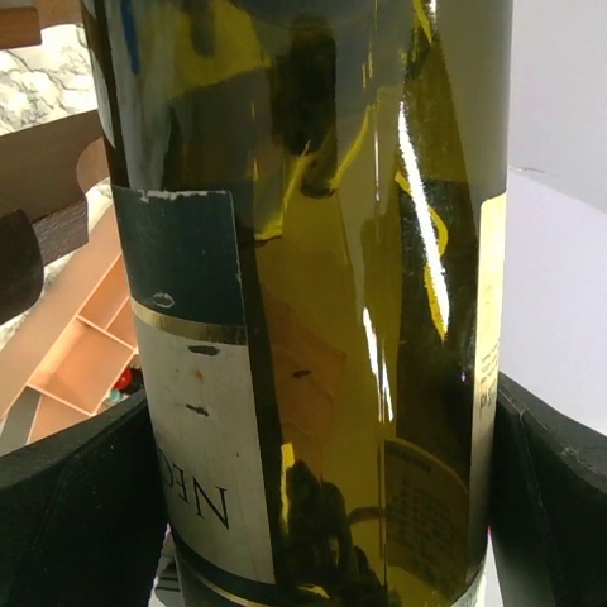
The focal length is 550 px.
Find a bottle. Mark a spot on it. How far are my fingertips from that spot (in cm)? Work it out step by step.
Where the fingertips would meet: pixel (329, 379), depth: about 14.9 cm
Bottle: pixel (305, 114), depth: about 7.0 cm
Ahead = object depth - fingertip depth = 7.0 - 14.9 = -7.9 cm
Right of the fingertips: about 0.1 cm
Down from the fingertips: about -4.4 cm
Total distance = sqrt(ahead^2 + right^2 + down^2) = sqrt((-7.9)^2 + 0.1^2 + (-4.4)^2) = 9.0 cm
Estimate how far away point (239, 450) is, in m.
0.086
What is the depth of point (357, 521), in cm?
8.9
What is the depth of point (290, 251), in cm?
7.5
